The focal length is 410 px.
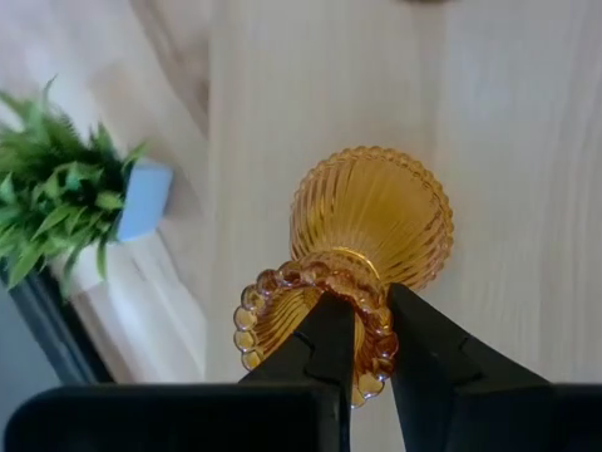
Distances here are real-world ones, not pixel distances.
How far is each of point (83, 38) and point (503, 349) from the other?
414mm

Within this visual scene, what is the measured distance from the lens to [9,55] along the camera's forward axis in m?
0.399

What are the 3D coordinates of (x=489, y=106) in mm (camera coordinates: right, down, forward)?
(80, -51, 166)

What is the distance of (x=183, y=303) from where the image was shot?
0.397 metres

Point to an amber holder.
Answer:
(359,239)

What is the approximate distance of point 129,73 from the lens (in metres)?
0.371

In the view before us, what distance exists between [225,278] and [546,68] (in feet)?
0.577

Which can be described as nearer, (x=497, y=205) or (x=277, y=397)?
(x=277, y=397)

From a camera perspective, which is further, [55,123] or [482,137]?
[55,123]

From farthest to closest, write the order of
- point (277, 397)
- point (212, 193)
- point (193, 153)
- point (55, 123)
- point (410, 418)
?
point (193, 153) > point (55, 123) > point (212, 193) > point (410, 418) > point (277, 397)

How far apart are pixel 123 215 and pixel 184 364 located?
182 millimetres

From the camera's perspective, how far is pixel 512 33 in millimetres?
159

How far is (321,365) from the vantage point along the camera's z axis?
2.49 inches

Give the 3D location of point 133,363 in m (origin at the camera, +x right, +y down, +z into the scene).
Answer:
(-0.170, 0.140, 0.425)

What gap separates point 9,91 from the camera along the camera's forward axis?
1.334 feet

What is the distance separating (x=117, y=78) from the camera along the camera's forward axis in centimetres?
37.5

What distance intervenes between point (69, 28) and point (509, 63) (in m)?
0.380

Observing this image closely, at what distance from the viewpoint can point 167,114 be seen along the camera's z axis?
0.369 metres
